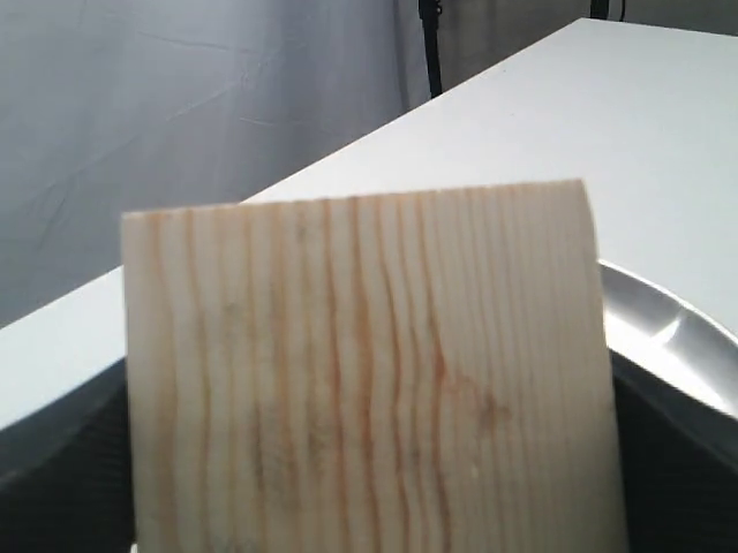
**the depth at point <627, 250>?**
0.303m

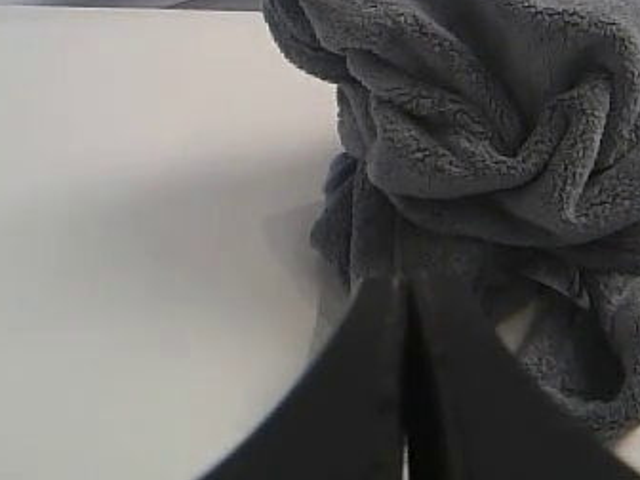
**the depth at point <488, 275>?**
0.404m

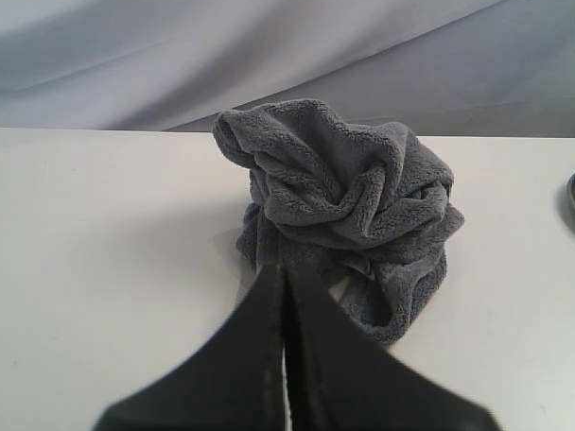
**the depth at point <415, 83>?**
1.124m

